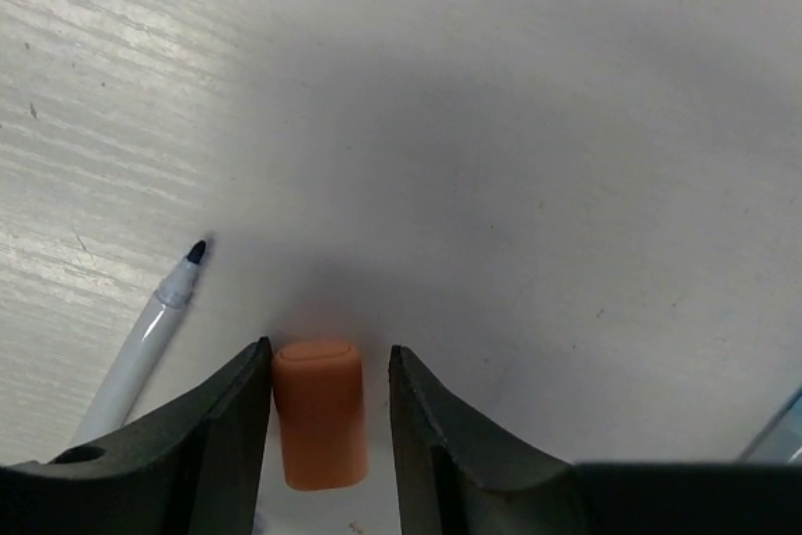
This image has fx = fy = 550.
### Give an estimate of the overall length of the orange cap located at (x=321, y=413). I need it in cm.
4.1 centimeters

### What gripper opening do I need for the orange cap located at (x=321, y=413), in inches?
0.9 inches

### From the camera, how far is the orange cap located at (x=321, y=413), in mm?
143 millimeters

